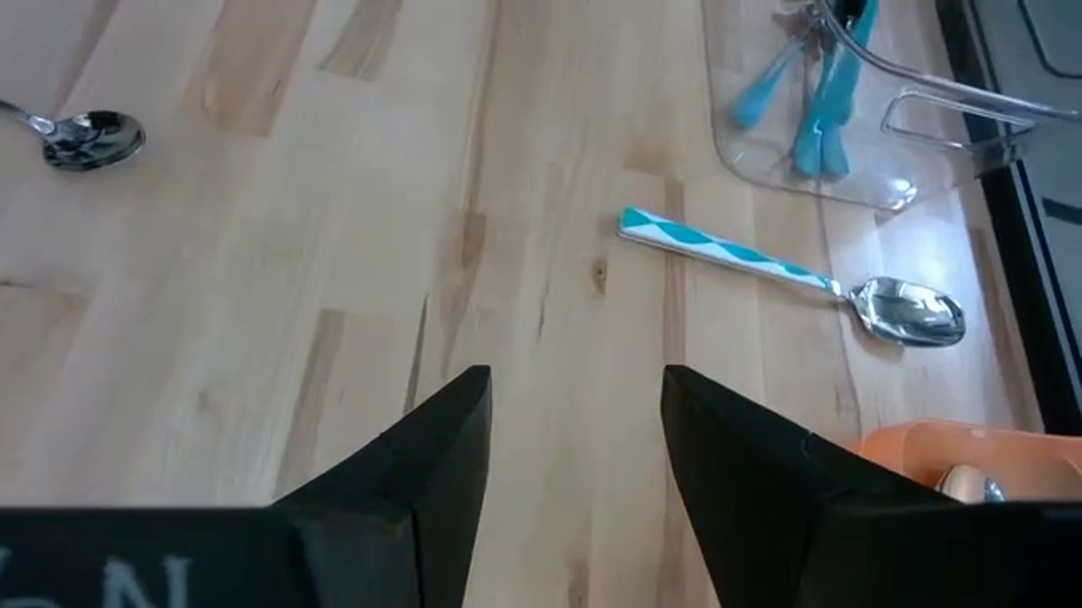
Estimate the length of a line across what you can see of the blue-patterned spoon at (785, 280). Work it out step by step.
True size ≈ 19.5 cm
Opposite edges: (624, 237), (965, 329)
Size in pixels = √((965 − 624)² + (329 − 237)²) = 353 px
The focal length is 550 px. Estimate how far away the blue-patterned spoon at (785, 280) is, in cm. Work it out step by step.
Depth = focal length × true size / size in pixels = 550 × 19.5 / 353 = 30.4 cm
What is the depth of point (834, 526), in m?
0.059
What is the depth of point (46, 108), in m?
0.246
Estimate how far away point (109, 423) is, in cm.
20.8
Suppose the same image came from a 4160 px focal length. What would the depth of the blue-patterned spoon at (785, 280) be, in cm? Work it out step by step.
Depth = focal length × true size / size in pixels = 4160 × 19.5 / 353 = 229.8 cm
